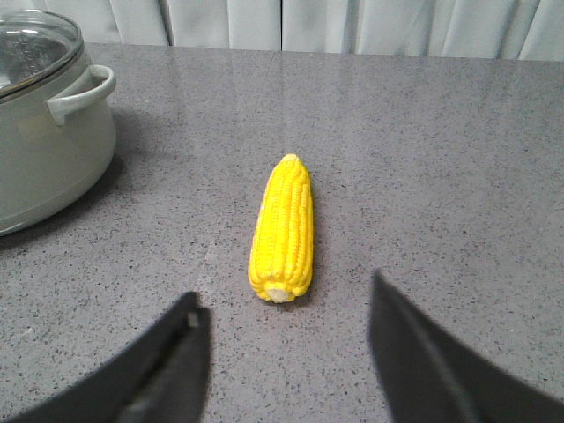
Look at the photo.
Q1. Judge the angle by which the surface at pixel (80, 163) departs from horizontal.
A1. 90°

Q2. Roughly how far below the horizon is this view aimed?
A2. 42°

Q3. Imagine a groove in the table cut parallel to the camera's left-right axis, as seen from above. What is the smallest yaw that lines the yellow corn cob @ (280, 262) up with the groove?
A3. 87°

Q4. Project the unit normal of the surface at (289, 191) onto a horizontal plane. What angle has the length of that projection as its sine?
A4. 6°

